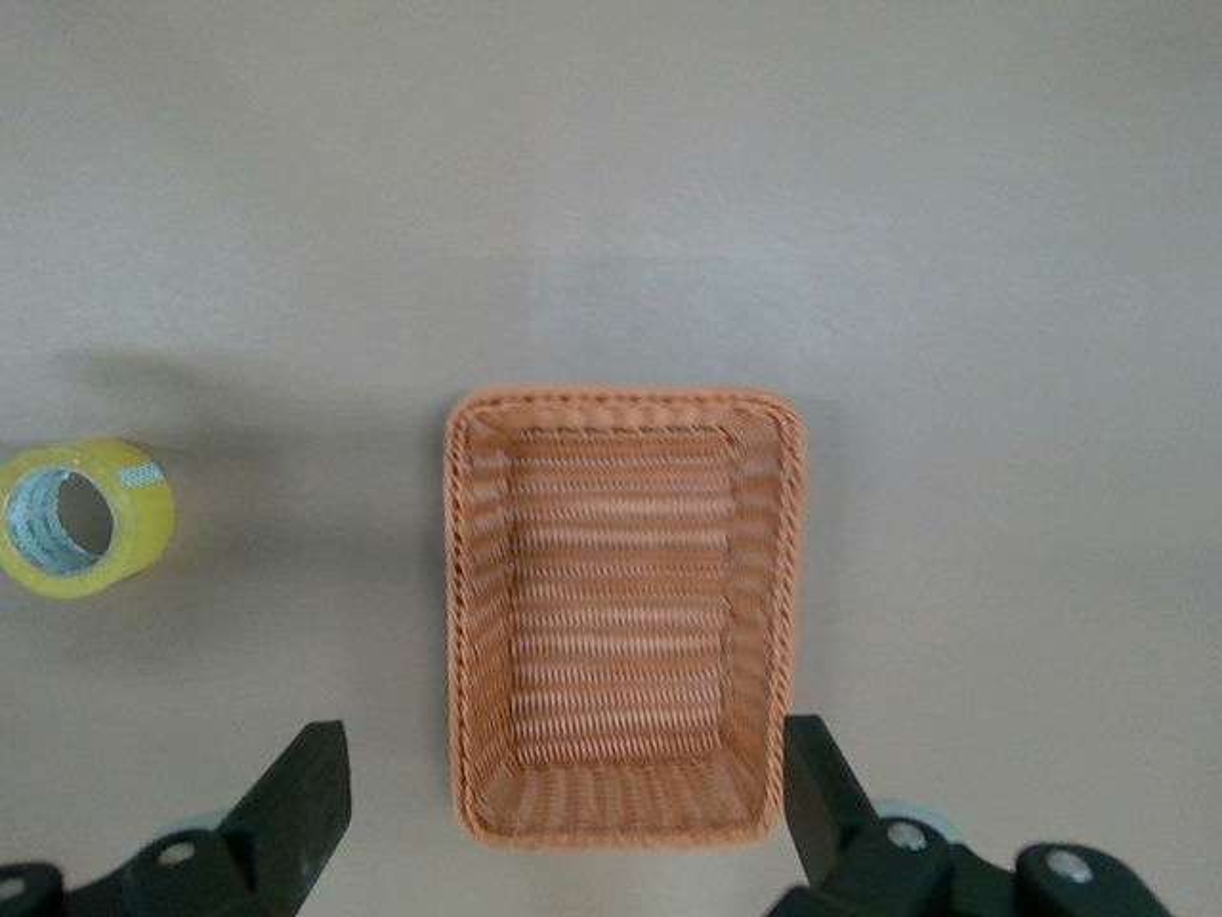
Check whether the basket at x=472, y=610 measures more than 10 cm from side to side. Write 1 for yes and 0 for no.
1
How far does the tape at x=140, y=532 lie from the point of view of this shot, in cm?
52.8 cm
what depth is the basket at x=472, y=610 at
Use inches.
20.8 in
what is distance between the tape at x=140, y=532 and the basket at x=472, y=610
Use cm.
24.7 cm
